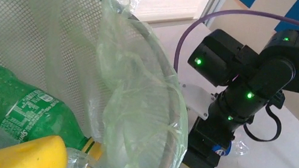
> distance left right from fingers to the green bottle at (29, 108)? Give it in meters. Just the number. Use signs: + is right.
-0.148
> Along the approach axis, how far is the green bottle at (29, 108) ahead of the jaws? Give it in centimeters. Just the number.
11.4
